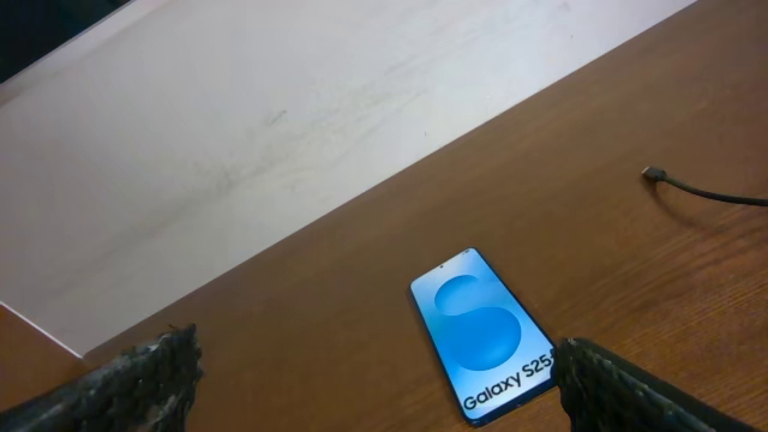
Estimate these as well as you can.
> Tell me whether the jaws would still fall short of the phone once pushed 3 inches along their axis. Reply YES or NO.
YES
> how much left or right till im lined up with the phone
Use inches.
3.2 right
